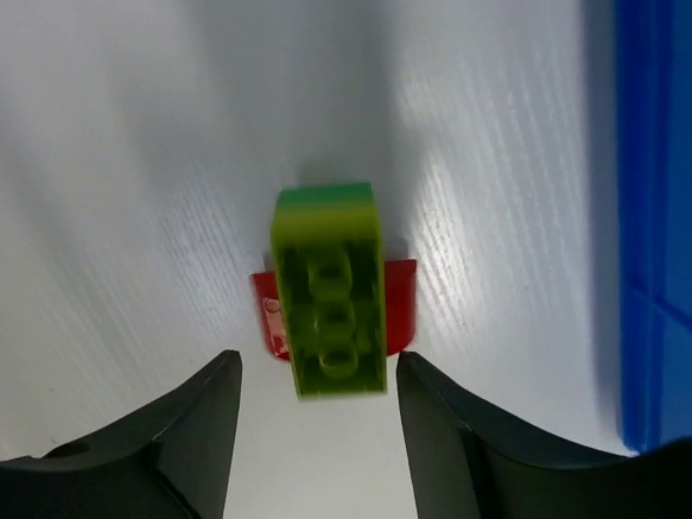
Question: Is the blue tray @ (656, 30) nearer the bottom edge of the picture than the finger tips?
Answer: no

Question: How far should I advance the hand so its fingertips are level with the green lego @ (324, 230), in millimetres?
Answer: 25 mm

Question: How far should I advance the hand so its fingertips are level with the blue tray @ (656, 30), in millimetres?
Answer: 62 mm

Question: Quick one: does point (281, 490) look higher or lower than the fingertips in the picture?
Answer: lower

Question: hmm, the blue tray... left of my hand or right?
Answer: right

